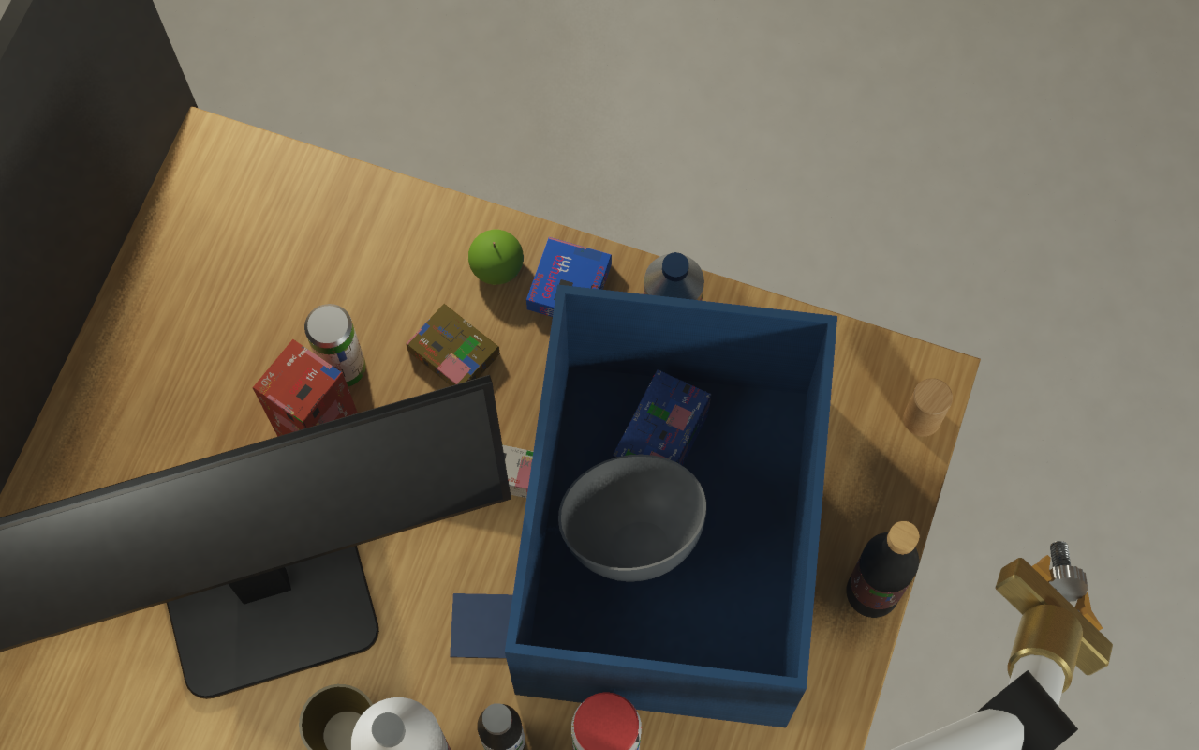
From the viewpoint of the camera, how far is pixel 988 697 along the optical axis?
279.4 centimetres

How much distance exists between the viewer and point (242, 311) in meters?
2.18

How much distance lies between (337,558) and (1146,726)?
1376mm

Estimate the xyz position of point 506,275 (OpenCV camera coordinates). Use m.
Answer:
(-0.110, -0.118, 2.150)

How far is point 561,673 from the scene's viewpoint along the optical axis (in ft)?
6.15

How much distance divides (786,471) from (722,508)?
0.09m

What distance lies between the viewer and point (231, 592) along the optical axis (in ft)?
6.71

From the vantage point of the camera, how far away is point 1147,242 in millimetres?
3065

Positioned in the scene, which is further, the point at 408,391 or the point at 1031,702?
the point at 408,391

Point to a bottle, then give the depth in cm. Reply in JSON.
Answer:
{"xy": [884, 571], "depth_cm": 189.7}

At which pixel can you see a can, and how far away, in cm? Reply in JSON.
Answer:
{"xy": [335, 340], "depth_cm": 202.0}

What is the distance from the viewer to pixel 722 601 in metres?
2.05

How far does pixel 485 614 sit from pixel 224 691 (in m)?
0.30

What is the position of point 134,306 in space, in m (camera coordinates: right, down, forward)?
(-0.556, -0.082, 2.181)

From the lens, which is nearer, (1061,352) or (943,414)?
(943,414)

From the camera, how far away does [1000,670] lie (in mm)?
2808

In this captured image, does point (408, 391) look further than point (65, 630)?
Yes

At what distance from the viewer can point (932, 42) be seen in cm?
320.3

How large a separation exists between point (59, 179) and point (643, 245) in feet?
4.15
